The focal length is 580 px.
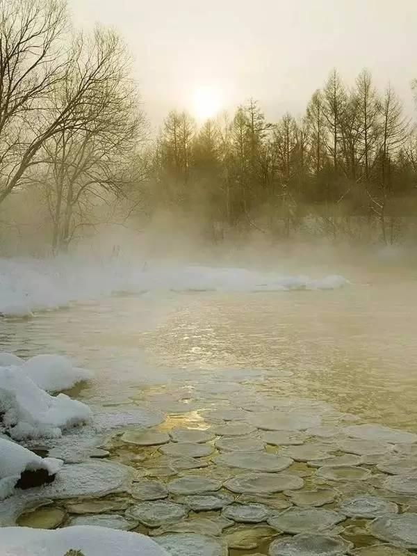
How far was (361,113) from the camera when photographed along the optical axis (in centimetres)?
2902

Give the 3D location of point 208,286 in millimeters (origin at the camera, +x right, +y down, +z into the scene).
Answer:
(9, 223, 15469)

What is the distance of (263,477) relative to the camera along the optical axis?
2.94m

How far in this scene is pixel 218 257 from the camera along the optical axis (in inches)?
1110

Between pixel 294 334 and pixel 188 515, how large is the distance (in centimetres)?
537

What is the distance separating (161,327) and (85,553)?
6.57 meters

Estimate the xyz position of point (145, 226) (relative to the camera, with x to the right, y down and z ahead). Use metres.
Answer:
(-3.07, -2.51, 28.19)

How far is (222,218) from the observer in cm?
3180

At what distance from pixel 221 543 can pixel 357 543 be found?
0.53 meters

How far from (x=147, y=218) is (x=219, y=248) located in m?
4.18

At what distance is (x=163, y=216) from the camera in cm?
3072

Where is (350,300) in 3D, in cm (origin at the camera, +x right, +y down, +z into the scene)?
(303, 47, 1233)

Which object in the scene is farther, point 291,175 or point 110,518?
point 291,175

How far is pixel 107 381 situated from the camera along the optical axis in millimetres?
5066

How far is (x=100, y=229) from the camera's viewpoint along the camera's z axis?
2364cm

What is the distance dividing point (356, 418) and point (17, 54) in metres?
14.8

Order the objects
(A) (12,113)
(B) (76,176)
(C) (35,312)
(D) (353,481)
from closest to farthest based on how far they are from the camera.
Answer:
1. (D) (353,481)
2. (C) (35,312)
3. (A) (12,113)
4. (B) (76,176)

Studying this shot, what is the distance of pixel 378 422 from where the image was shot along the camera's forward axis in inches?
152

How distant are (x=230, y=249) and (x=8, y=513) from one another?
27.3 metres

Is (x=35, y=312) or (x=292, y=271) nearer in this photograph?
(x=35, y=312)

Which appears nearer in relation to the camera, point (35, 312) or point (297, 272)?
point (35, 312)

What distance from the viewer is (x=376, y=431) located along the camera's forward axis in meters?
3.65

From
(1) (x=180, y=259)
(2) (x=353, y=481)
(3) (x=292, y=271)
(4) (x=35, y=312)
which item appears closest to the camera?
(2) (x=353, y=481)
